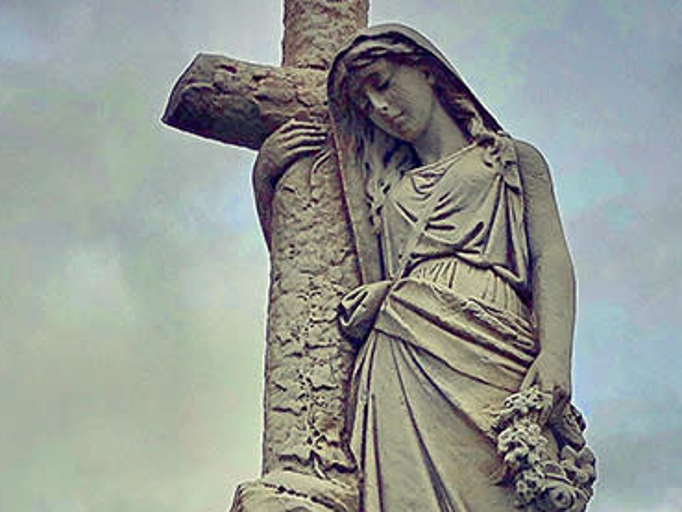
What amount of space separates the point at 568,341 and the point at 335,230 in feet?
5.01

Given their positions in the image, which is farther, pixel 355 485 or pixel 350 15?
pixel 350 15

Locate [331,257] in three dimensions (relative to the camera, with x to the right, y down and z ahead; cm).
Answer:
(-5, 1, 971)

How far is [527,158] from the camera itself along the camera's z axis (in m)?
9.46

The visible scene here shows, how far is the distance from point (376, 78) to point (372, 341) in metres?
1.43

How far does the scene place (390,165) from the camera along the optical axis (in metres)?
9.78

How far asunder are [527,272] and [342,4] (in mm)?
2286

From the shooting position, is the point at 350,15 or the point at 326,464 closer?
the point at 326,464

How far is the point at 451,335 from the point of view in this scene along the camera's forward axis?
888cm

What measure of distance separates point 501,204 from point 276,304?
1324 millimetres

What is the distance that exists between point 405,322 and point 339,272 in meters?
0.78

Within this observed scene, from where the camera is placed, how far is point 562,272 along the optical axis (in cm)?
916

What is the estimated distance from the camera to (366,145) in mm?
9821

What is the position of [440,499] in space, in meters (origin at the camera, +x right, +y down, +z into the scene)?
(0.47, 1.15, 8.60)

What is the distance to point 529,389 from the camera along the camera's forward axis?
867 cm

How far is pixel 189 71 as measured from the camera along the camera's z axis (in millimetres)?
10117

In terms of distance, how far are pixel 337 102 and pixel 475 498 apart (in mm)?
2406

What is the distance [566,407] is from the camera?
8832 mm

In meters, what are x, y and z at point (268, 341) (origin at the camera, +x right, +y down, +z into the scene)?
(-0.38, 0.45, 9.57)

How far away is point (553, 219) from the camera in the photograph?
931cm
